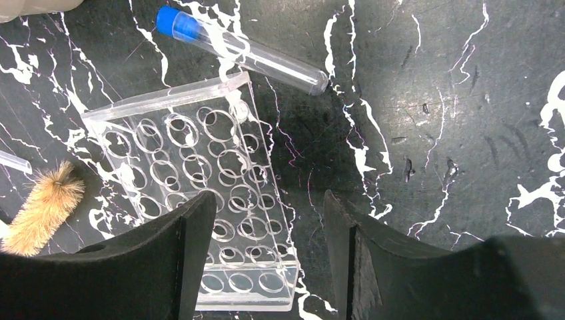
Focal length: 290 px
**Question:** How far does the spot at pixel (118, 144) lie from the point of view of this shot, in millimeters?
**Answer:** 182 mm

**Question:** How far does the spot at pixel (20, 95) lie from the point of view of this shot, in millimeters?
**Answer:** 179 mm

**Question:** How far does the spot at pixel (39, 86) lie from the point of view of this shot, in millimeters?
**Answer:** 174 mm

